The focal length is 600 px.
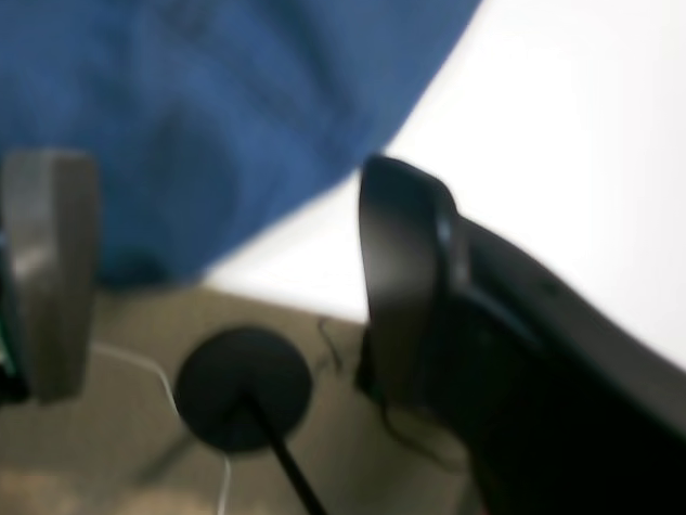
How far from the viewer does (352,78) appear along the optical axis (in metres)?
0.144

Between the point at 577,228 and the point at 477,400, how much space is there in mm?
109

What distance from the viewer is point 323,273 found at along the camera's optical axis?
156 millimetres

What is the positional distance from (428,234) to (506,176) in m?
0.088

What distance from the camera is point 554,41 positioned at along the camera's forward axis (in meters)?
0.164

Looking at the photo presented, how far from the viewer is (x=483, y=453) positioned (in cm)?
8.6

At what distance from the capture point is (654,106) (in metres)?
0.180

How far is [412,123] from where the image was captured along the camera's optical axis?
0.154 meters

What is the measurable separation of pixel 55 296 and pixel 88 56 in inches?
2.55

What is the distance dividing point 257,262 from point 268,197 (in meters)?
0.017

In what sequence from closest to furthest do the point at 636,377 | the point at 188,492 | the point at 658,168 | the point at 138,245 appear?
the point at 636,377, the point at 138,245, the point at 658,168, the point at 188,492

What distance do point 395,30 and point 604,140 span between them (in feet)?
0.225

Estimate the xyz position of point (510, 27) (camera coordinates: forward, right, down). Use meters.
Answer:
(0.158, 0.041, -0.058)

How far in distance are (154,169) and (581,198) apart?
0.117 metres

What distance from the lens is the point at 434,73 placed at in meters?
0.151

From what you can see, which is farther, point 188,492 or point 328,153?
point 188,492

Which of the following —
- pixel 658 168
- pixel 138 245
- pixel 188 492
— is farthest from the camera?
pixel 188 492

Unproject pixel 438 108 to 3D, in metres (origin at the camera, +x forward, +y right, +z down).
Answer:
(0.156, 0.023, -0.037)

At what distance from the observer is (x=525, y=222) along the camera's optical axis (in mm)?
174

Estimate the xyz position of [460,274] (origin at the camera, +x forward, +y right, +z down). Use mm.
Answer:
(84, 15, 2)

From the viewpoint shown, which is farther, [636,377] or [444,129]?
[444,129]

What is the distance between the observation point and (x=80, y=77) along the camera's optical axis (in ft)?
0.390

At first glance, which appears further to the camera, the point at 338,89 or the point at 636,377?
the point at 338,89
